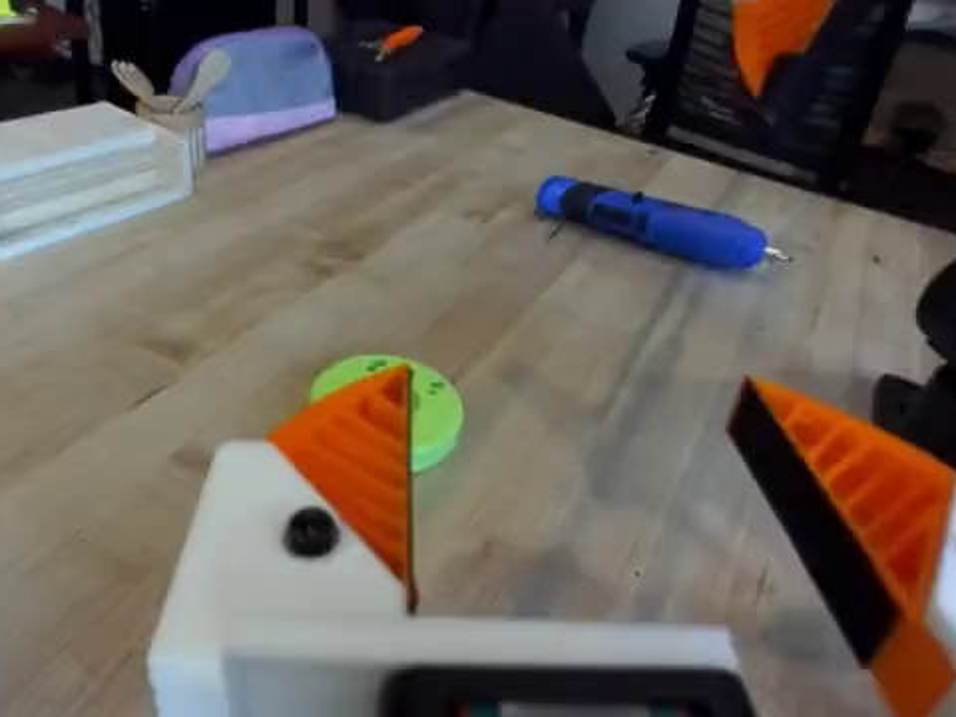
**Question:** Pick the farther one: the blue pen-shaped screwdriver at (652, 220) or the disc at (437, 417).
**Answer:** The blue pen-shaped screwdriver.

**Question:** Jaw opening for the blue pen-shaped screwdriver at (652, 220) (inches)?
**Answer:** About 1.8 inches.

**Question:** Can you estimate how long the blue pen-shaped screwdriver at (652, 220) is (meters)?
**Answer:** About 0.240 meters.

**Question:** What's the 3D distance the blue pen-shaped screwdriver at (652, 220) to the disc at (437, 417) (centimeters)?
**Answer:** About 36.3 centimeters.

